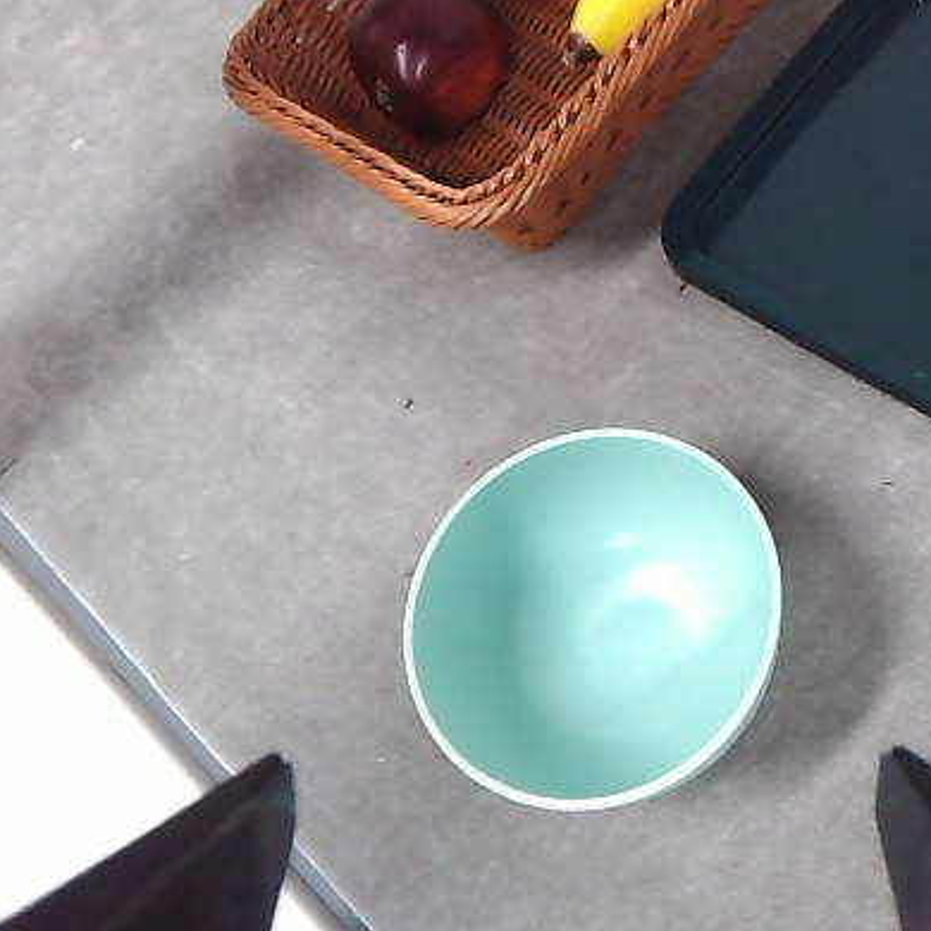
* **the banana located at (595, 20) fingertip range:** 38.2 centimeters
* **the wicker basket located at (521, 173) fingertip range:** 31.5 centimeters
* **the teal bowl located at (595, 602) fingertip range:** 26.0 centimeters
